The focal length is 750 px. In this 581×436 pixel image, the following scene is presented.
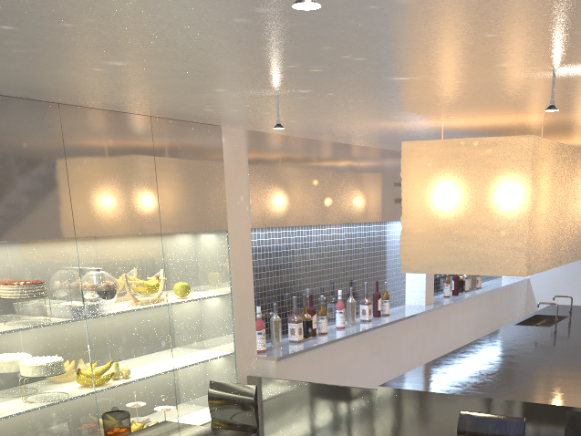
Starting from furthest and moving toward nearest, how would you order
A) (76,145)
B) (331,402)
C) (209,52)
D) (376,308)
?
(376,308) → (331,402) → (76,145) → (209,52)

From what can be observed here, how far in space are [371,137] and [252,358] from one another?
3.32ft

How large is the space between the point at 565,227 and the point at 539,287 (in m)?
3.25

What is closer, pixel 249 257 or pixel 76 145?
pixel 76 145

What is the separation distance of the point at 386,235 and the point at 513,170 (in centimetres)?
180

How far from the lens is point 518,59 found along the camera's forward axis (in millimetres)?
1566

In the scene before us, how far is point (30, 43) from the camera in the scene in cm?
144

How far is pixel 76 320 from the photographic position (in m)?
2.17

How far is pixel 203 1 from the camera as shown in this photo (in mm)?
1159

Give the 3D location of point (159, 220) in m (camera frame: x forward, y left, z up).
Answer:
(2.49, 0.40, -0.02)

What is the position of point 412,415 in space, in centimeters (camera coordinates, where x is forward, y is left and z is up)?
(250, -41, -65)

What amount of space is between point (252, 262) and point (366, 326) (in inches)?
36.7

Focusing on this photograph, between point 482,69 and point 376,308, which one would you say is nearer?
point 482,69

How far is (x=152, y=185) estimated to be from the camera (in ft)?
8.13

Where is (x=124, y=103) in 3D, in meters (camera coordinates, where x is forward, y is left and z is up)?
(2.20, 0.43, 0.27)

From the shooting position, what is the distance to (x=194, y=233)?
2633mm

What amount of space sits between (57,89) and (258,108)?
561 millimetres

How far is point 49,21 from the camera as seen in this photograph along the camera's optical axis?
1.28 meters

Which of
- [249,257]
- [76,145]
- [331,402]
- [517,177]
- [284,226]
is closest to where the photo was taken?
[76,145]

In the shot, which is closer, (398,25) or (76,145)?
(398,25)

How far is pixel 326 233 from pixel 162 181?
1278 mm

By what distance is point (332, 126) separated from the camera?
2.80m

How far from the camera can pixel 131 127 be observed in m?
2.42
